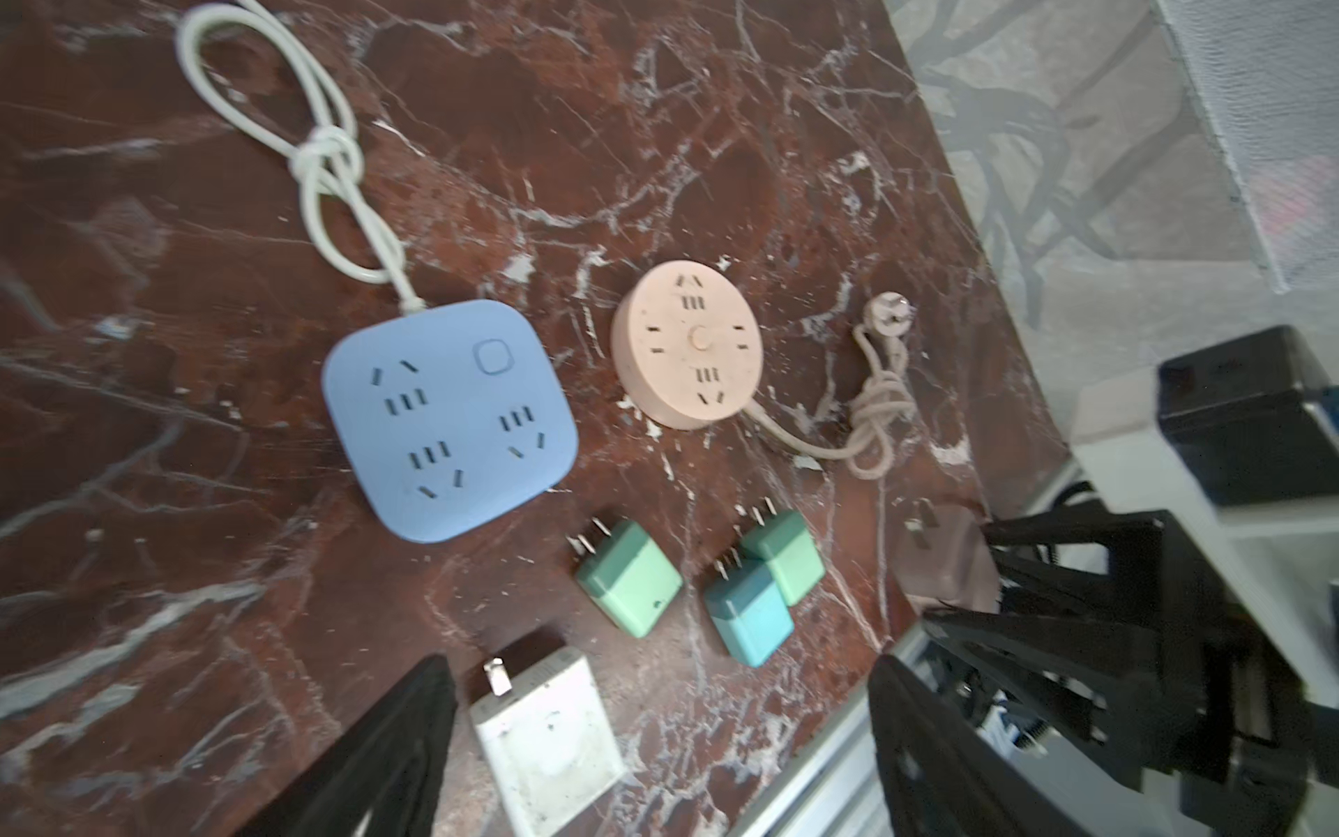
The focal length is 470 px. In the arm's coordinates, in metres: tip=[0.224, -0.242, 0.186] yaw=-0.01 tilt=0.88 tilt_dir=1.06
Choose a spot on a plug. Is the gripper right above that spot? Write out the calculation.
Plug: at (630, 579)
Spot straight below the gripper: (487, 611)
Gap right in the picture ≈ 0.066 m
Gap up in the picture ≈ 0.014 m
Picture right, in the arm's axes = (cos(yaw), sin(yaw)) = (cos(-0.01), sin(-0.01)) = (1.000, -0.010)
Picture up, in the arm's axes = (-sin(yaw), cos(yaw)) = (0.010, 1.000)
Move = gap right · picture right + gap up · picture up = 0.066 · (1.000, -0.010) + 0.014 · (0.010, 1.000) = (0.066, 0.013) m
Goal = tip + move = (0.224, -0.242) + (0.066, 0.013) = (0.290, -0.229) m
Distance to move = √(0.066² + 0.013²) = 0.067 m
Lined up (within 0.02 m)? 0.067 ≥ 0.02, so no
